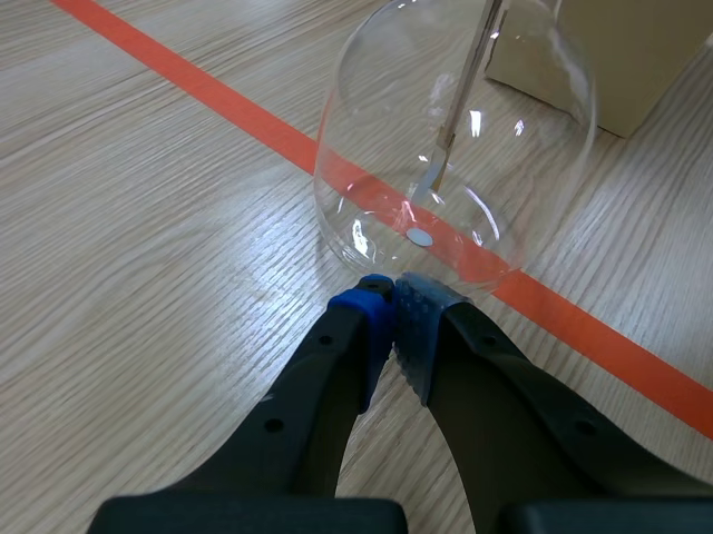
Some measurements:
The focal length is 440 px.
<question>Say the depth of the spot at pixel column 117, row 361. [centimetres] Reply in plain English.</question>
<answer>Around 15.3 cm.</answer>
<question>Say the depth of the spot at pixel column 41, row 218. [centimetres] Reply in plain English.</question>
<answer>Around 18.3 cm.</answer>
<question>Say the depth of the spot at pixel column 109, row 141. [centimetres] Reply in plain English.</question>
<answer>Around 21.2 cm.</answer>
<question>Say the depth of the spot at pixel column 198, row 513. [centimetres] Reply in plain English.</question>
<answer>Around 4.4 cm.</answer>
